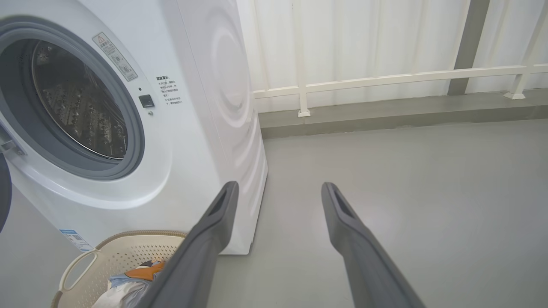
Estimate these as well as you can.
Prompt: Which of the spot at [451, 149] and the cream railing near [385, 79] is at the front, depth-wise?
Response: The spot at [451, 149]

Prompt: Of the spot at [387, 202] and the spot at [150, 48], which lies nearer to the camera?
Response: The spot at [150, 48]

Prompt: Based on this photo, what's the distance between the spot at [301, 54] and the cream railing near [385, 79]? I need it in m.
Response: 0.469 m

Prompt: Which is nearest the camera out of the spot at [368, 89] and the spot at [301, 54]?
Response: The spot at [301, 54]

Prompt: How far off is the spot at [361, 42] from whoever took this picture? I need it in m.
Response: 1.061 m

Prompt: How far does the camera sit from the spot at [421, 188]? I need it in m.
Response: 0.729 m

